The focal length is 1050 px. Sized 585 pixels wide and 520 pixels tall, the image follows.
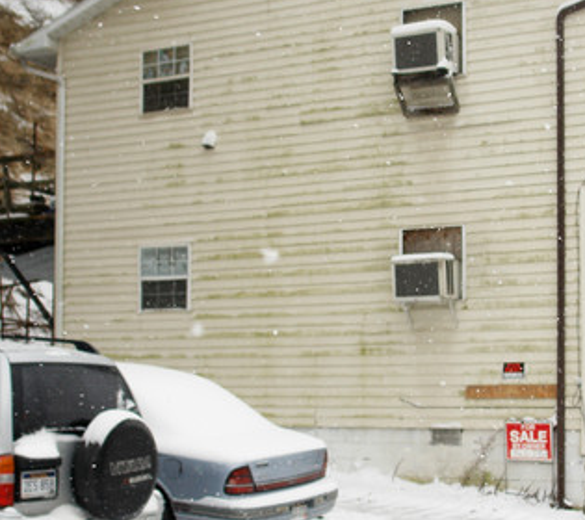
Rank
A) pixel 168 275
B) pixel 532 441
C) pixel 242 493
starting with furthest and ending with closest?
1. pixel 168 275
2. pixel 532 441
3. pixel 242 493

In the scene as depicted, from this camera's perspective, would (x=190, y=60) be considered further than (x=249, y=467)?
Yes

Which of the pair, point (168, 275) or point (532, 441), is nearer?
point (532, 441)

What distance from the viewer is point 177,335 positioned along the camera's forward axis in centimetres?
1566

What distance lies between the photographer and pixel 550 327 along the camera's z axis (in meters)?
12.8

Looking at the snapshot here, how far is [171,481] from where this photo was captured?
931cm

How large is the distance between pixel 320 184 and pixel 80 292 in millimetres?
4398

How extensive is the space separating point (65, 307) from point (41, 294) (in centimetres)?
1093

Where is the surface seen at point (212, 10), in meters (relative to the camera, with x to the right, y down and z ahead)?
(-1.19, -3.76, 16.03)

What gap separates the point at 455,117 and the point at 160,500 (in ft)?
24.6

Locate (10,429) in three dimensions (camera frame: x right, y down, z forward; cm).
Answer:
(-177, 107, 689)

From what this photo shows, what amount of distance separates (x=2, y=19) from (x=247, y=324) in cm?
1708

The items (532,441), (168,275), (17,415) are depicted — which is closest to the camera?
(17,415)

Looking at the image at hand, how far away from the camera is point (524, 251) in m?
13.1

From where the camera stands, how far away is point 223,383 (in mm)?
15171

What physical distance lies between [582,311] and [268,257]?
460 cm

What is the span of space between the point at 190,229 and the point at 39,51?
15.0 ft

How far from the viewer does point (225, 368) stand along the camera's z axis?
597 inches

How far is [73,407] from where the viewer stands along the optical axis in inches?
296

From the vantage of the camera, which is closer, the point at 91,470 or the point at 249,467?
the point at 91,470

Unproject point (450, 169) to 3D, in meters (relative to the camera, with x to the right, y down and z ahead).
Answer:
(2.08, -1.19, 13.73)

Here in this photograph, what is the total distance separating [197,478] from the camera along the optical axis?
9.21 m

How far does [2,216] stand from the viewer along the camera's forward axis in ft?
60.4
